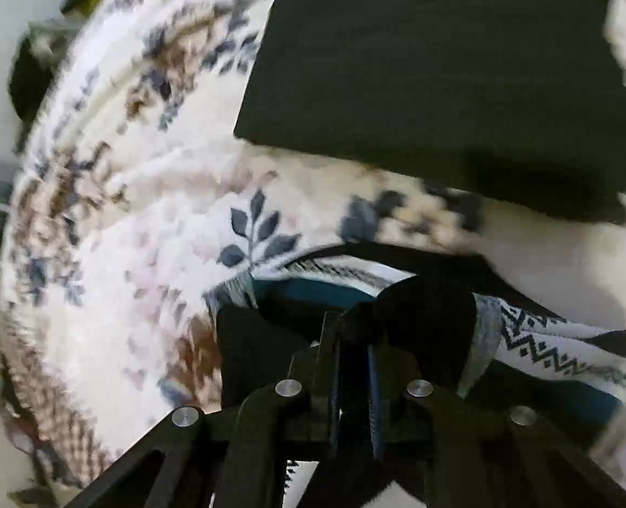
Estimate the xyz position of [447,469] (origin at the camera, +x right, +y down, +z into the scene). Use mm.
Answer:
(23, 39, 47)

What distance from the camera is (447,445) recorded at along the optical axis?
0.05 meters

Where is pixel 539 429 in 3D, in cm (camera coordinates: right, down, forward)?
(4.8, 4.0, 5.3)

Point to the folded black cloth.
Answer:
[437,73]

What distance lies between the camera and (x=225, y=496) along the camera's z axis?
4.5 cm

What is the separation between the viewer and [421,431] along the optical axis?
0.06 meters

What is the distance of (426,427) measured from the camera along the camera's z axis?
63 millimetres

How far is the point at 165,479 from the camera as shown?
0.160 feet

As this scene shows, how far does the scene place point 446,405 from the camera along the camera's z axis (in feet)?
0.22

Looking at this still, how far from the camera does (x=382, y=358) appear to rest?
0.09 m

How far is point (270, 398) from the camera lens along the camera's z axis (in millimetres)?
74
